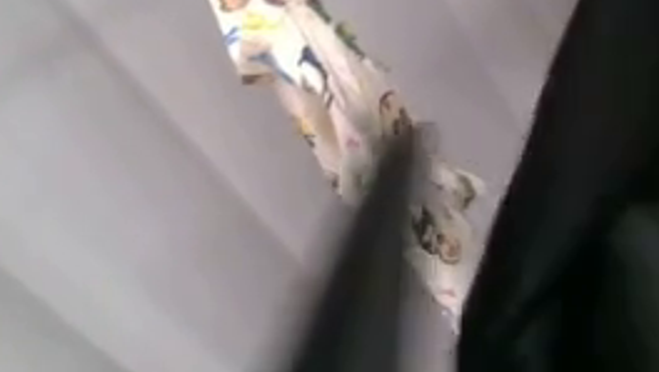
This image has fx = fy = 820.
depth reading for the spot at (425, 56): 107.9 centimetres.
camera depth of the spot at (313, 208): 111.4 centimetres.
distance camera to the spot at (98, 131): 96.7 centimetres.
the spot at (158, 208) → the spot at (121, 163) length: 7.4 centimetres.
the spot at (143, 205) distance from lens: 101.8 centimetres.
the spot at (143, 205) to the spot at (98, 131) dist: 10.8 centimetres.
